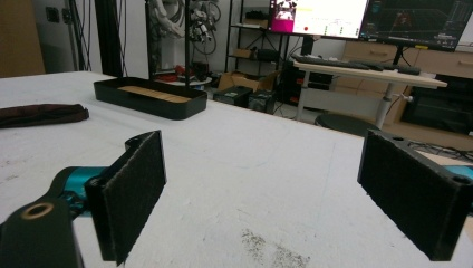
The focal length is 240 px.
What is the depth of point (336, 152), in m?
0.340
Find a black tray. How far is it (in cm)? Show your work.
Pixel: (150, 99)
Opposite edges: (93, 87), (204, 108)
Size in pixels = √((204 − 93)² + (108 − 87)²) = 113 px
True size ≈ 20.3 cm
Distance from the camera = focal length × true size ÷ size in pixels = 240 × 20.3 ÷ 113 = 43.1 cm
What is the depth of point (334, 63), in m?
1.436
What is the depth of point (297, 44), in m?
2.909
